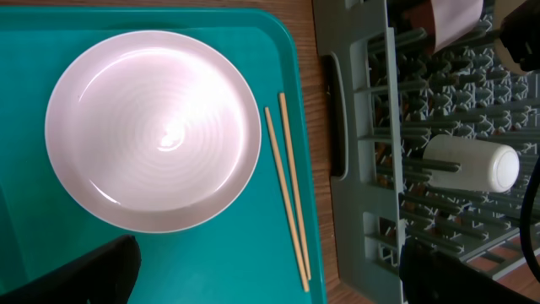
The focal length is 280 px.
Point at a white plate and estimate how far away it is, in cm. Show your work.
Position in the image: (153, 121)
Edge pixels: (152, 31), (152, 231)
Span in pixels = 231 - 31 = 200 px
True span ≈ 17.9 cm
Depth = focal length × true span / span in pixels = 280 × 17.9 / 200 = 25.1 cm
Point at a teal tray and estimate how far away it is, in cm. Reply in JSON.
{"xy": [224, 262], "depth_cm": 30.6}
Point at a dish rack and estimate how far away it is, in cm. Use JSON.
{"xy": [409, 96], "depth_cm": 39.0}
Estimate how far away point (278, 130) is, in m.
0.318
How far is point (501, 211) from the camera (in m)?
0.419
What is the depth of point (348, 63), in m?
0.296
